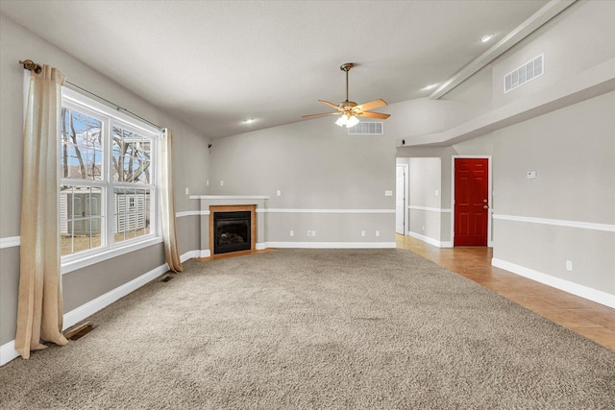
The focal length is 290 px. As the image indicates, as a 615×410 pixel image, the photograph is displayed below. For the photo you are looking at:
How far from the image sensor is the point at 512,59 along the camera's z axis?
170 inches

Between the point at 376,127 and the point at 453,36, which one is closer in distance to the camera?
the point at 453,36

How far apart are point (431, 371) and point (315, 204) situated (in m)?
4.90

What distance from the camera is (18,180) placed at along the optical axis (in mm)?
2160

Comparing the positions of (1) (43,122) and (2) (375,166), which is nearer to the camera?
(1) (43,122)

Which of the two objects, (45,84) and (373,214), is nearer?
(45,84)

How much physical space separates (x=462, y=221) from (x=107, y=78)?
287 inches

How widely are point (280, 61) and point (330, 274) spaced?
9.97ft

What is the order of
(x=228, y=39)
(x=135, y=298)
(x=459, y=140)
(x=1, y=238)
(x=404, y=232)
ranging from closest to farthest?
(x=1, y=238) → (x=228, y=39) → (x=135, y=298) → (x=459, y=140) → (x=404, y=232)

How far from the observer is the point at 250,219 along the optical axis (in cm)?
628

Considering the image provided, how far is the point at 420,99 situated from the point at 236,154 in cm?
439

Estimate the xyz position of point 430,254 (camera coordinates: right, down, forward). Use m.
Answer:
(2.56, 1.03, 5.95)

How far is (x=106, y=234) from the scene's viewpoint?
3283 millimetres

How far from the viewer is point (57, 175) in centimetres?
234

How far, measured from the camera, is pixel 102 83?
3.06 m

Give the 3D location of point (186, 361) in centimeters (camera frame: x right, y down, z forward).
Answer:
(-86, 111, 204)

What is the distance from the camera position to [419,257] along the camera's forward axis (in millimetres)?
5555

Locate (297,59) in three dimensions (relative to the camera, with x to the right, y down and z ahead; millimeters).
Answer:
(-123, -1778, 3494)

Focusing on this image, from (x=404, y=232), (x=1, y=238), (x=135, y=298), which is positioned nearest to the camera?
(x=1, y=238)

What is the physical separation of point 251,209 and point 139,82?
133 inches

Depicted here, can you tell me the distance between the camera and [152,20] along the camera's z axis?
2.31 meters

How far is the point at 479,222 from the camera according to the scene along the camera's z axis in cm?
698

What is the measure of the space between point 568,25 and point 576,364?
12.4 feet
